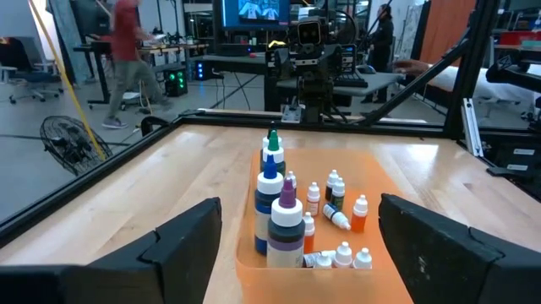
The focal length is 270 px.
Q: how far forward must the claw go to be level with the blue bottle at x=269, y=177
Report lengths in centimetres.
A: 16.3 centimetres.
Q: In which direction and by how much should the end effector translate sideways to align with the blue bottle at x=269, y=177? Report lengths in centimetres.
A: Roughly 1.5 centimetres left for the blue bottle at x=269, y=177.
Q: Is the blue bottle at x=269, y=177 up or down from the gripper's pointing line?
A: In the gripper's frame, the vertical direction toward the blue bottle at x=269, y=177 is down.
